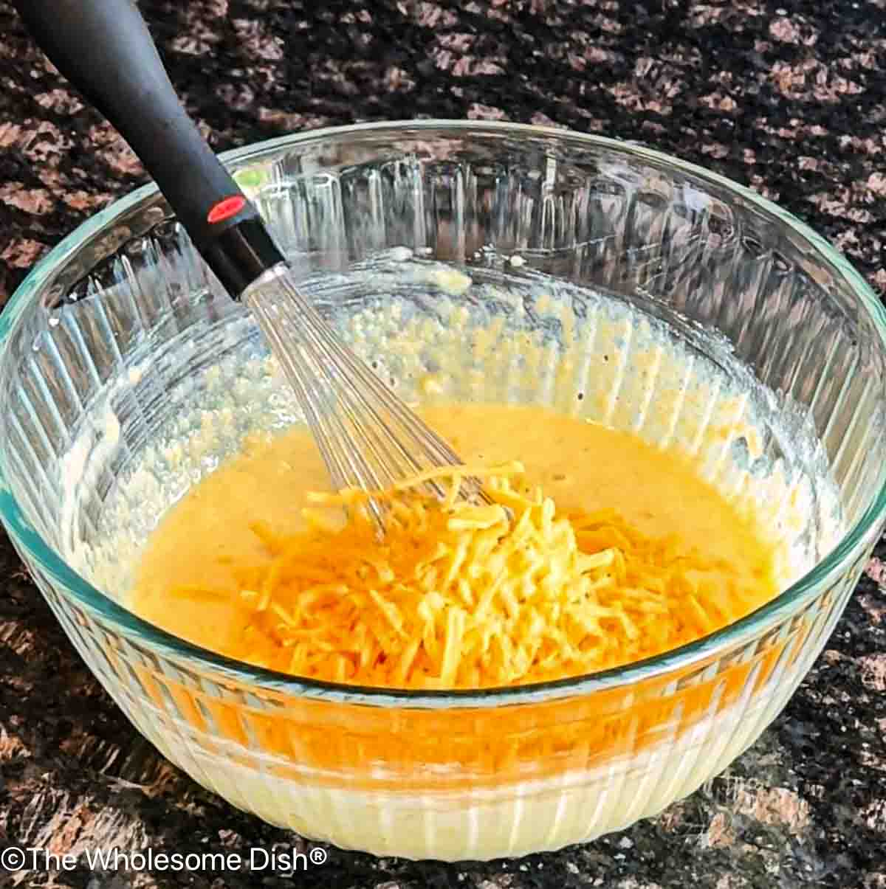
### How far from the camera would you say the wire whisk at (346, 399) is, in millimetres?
564mm

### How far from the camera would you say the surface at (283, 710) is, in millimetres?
462mm

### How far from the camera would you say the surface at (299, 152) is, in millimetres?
617mm

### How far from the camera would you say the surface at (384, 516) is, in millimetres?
550mm

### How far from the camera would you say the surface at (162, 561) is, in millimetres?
591mm

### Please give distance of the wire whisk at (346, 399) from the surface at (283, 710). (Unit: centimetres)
12.5cm

